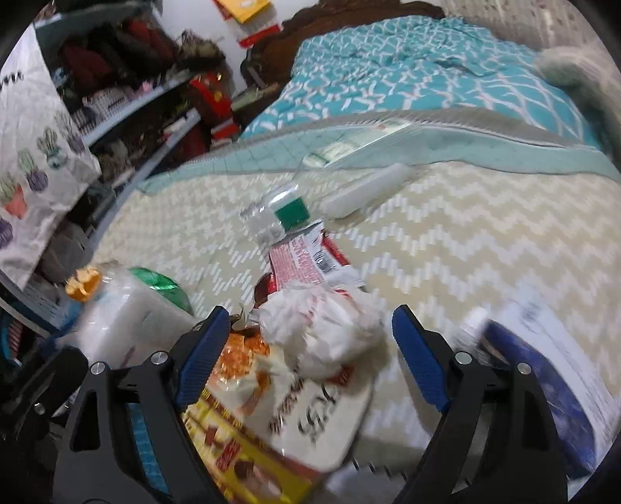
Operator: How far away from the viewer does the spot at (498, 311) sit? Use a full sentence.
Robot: Looking through the camera, the spot at (498, 311) is about 4.8 in away.
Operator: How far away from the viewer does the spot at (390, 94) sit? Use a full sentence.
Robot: Looking through the camera, the spot at (390, 94) is about 19.4 in away.
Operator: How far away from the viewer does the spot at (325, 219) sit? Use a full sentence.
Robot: Looking through the camera, the spot at (325, 219) is about 9.4 in away.
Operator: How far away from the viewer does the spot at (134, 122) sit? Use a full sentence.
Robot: Looking through the camera, the spot at (134, 122) is about 41.5 in away.
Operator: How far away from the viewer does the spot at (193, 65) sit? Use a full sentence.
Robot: Looking through the camera, the spot at (193, 65) is about 49.6 in away.
